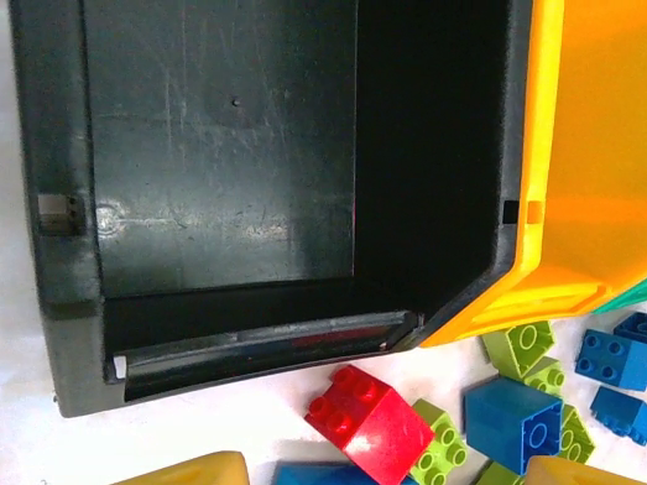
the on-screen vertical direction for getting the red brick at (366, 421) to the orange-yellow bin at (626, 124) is up
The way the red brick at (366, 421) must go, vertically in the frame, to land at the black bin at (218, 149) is up.
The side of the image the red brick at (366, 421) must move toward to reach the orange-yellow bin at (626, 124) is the right.
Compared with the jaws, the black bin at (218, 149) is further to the left in the image.
